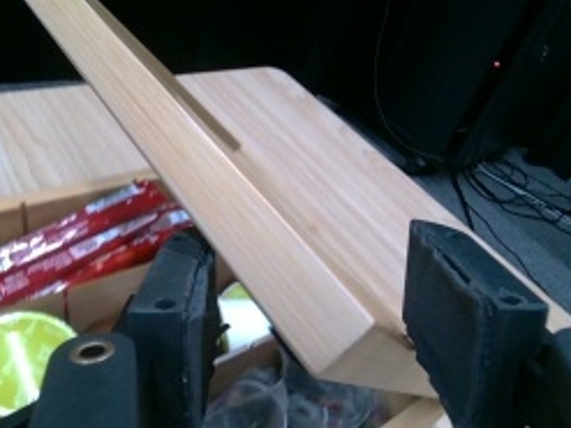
Q1. What's the camera depth reading for the point at x=479, y=100 (feet)? No need to be exact.
A1. 5

Q2. Going by depth from the camera, is the point at x=26, y=123 the nearer one relative to the point at x=396, y=123?
A2. Yes.

Q3. Work out how far the point at x=394, y=123 is from the camera's viewpoint. I need it in feet. No need to be exact.
A3. 6

Q4. Give me the depth of the point at x=463, y=146. I need it in feet. No need to be exact.
A4. 6

